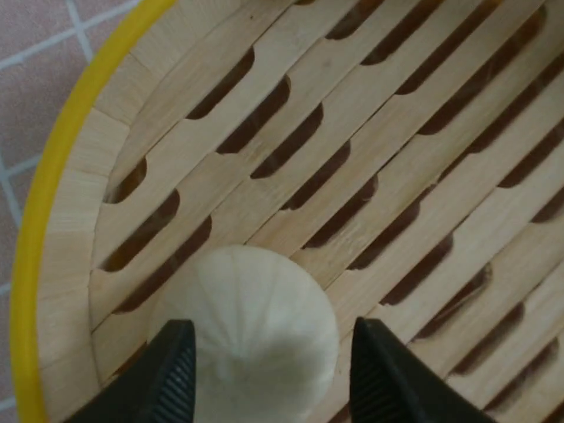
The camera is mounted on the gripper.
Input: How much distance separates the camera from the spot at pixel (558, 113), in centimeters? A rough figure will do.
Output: approximately 17 cm
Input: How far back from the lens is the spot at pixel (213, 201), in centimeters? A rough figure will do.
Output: approximately 17 cm
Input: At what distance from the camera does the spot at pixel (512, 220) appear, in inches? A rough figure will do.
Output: approximately 7 in
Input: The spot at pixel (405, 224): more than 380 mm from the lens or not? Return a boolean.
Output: false
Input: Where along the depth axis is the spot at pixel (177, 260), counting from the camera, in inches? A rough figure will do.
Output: approximately 7 in
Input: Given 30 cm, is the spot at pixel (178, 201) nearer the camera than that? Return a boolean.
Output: true
